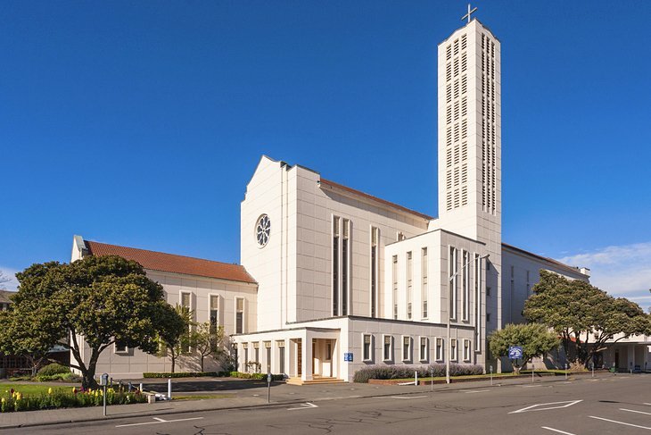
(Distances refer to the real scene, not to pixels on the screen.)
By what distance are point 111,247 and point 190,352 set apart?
1163 centimetres

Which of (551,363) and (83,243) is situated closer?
(83,243)

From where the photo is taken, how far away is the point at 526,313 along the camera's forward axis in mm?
66125

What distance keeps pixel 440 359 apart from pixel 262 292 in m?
17.7

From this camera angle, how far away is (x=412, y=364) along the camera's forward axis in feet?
152

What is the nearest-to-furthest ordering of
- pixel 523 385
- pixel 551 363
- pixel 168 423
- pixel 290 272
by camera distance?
pixel 168 423 → pixel 523 385 → pixel 290 272 → pixel 551 363

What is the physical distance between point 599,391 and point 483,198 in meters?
28.1

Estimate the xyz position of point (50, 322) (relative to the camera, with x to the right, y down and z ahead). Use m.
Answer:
(-13.39, 5.12, 27.25)

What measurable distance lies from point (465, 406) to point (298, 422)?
884 cm

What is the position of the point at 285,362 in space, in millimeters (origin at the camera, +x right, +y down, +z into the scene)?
(-3048, 11097, 43000)

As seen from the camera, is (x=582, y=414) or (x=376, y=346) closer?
(x=582, y=414)

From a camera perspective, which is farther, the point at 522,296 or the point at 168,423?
the point at 522,296

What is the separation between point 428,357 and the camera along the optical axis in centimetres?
4788

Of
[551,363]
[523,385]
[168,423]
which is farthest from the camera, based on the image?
[551,363]

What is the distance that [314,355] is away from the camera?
43375 mm

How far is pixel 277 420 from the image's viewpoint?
19.9 m

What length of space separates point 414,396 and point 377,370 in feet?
37.7

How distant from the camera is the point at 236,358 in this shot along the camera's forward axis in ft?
167

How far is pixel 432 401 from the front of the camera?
88.9ft

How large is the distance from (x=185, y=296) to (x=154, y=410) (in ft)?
90.9

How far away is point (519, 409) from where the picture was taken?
22.8 m

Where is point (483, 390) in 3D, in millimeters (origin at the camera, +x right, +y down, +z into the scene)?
(9941, 10865, 35156)

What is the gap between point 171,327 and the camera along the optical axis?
31.5 m
